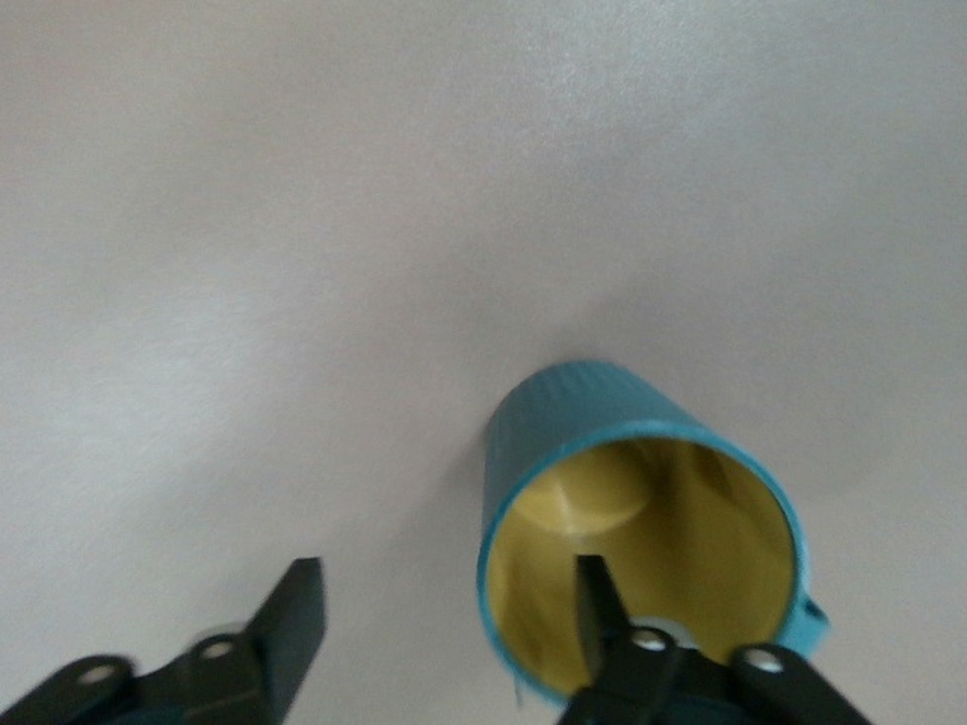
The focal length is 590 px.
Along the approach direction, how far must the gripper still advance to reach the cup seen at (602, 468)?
0.074 metres.
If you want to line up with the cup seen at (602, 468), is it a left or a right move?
Right.
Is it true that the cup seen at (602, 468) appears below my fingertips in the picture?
No.
